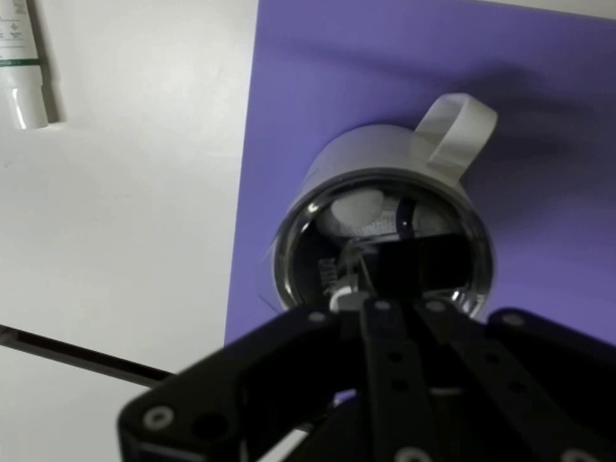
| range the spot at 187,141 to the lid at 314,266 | 13.2 centimeters |
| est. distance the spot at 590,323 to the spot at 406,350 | 24.0 centimeters |
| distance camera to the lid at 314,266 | 19.0 centimeters |
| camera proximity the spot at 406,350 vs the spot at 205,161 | the spot at 406,350 |
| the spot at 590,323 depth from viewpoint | 28.6 centimeters |
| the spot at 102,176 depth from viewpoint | 29.3 centimeters |
